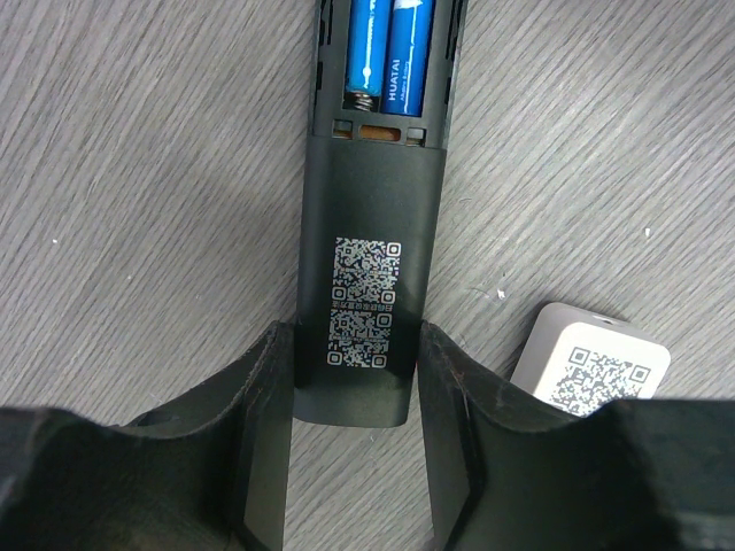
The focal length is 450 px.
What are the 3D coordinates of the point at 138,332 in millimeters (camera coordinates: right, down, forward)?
(-78, 19, 153)

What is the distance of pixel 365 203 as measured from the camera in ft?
0.409

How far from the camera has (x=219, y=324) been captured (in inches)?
5.96

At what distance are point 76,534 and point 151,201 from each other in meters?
0.120

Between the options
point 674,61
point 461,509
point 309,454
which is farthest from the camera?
point 309,454

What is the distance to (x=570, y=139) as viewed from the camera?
5.26 inches

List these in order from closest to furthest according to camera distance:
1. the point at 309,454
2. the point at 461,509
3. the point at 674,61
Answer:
the point at 461,509, the point at 674,61, the point at 309,454

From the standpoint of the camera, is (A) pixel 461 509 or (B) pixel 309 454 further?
(B) pixel 309 454

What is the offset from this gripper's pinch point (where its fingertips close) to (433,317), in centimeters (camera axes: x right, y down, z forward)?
(2.5, -0.5, 0.1)

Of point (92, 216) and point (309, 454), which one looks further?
point (309, 454)

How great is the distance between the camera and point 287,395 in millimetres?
122

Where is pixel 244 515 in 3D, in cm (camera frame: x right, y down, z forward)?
(-2.1, 4.1, 7.7)

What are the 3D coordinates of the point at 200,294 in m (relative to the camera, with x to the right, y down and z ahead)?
(-0.056, 0.005, 0.149)

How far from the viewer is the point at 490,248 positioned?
14.3 cm

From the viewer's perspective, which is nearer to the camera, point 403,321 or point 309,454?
point 403,321

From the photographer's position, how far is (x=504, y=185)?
138 mm

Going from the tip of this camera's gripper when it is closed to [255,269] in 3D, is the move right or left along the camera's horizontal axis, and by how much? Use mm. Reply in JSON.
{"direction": "left", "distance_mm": 33}

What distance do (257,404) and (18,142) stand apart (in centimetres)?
11.8

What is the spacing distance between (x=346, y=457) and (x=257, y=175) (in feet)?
0.344

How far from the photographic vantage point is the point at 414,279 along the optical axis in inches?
5.17

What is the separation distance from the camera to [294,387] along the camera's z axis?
5.46 inches

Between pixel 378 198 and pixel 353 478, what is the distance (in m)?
0.107

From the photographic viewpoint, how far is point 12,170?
0.452 feet

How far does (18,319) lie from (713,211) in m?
0.230

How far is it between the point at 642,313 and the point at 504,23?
102 millimetres

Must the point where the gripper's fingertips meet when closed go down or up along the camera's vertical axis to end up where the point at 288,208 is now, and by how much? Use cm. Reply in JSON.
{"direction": "up", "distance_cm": 4.0}

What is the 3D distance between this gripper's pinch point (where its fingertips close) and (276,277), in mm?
33
